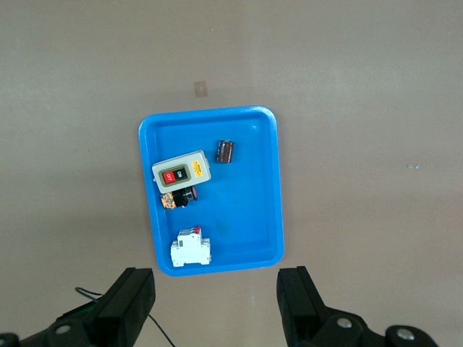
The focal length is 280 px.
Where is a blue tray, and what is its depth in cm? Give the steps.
Location: (236, 209)
Endpoints: (205, 110), (221, 271)
Apparent span = √((221 - 205)² + (271 - 110)²) = 162 px
Physical span ≈ 32.9 cm
Distance = focal length × physical span / apparent span = 280 × 32.9 / 162 = 56.9 cm
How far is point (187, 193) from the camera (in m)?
0.549
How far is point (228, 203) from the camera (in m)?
0.592
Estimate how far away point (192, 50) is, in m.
0.535
